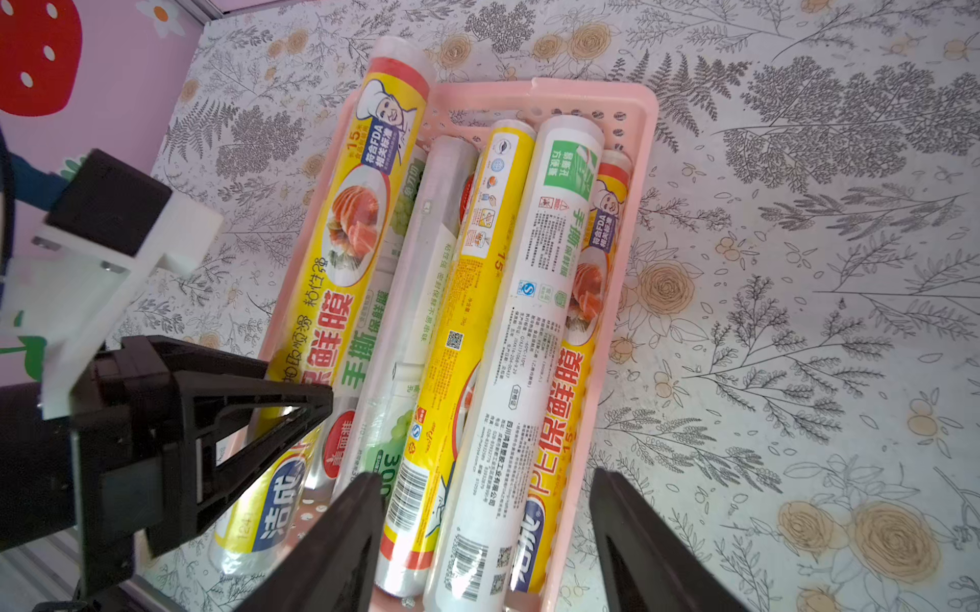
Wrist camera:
Quick sanity check: is the pink basket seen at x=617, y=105 closer than 60 centimeters to the end effector tips? (yes/no) Answer: yes
